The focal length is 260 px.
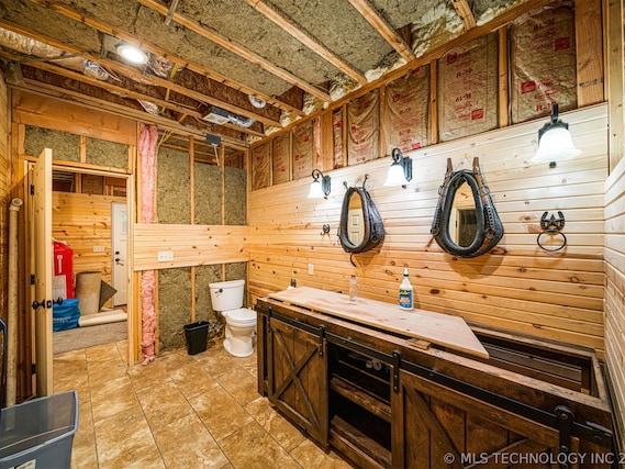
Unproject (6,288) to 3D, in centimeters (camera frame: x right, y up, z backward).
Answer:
(-263, -46, -214)

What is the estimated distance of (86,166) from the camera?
2.62 meters

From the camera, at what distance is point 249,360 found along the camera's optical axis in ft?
9.83

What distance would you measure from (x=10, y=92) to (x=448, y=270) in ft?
13.1

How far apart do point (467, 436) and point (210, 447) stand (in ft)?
5.31

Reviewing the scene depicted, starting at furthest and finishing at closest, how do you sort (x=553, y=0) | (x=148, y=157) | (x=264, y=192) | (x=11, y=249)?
(x=264, y=192) → (x=148, y=157) → (x=11, y=249) → (x=553, y=0)

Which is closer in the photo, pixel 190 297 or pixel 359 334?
pixel 359 334

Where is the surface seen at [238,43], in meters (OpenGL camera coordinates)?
(-0.54, 1.39, -1.88)

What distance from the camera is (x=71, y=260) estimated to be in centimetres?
440

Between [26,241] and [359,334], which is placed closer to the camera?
[359,334]

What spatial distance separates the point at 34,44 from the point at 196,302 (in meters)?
2.80

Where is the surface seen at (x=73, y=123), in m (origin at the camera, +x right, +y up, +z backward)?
(-2.42, 1.12, -2.55)

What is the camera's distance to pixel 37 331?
2.25 metres

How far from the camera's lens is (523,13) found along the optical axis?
166 centimetres

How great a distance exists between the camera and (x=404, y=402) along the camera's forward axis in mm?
1434

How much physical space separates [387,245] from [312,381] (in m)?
1.23

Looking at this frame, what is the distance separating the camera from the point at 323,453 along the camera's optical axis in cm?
178

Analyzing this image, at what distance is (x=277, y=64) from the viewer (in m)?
2.13

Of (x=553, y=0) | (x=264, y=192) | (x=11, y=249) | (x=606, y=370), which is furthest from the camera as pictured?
(x=264, y=192)

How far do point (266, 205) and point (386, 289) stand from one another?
6.61ft

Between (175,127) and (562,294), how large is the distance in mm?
3894

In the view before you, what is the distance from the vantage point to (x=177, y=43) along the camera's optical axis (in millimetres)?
1862

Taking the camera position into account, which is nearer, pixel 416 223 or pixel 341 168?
pixel 416 223
